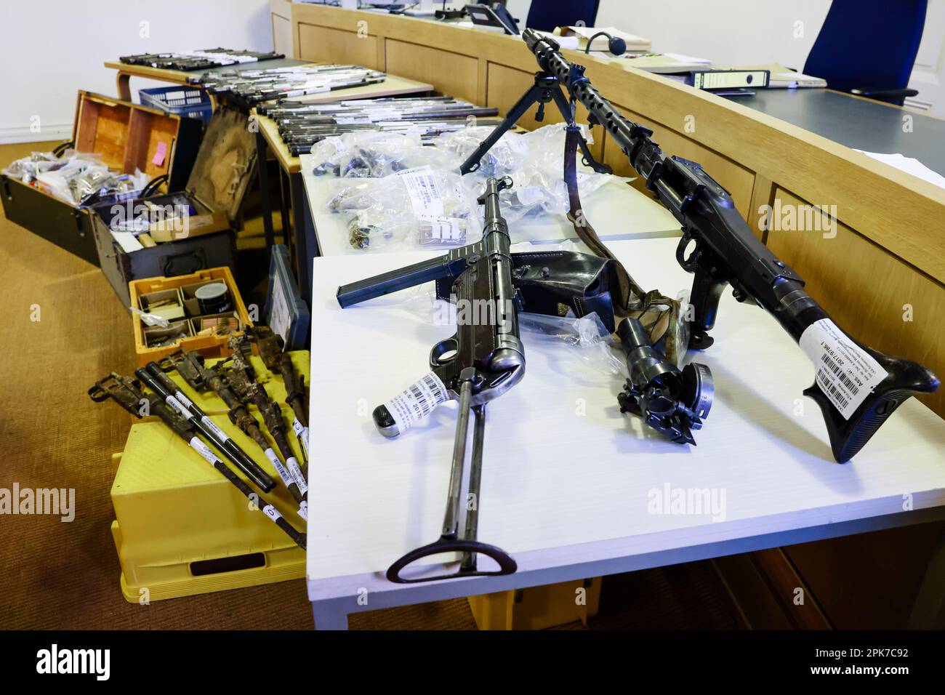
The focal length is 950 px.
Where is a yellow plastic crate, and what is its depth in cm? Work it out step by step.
Position in the image: (198, 512)
Endpoints: (142, 601), (299, 352)
Span in the image = sqrt((299 - 142)^2 + (601 - 352)^2) = 294 px
True span: about 50.0 cm
Depth = focal length * true span / span in the image = 950 * 50.0 / 294 = 161.6 cm
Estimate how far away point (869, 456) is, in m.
1.074
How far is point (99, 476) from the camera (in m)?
1.927
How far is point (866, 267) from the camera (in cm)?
124.7
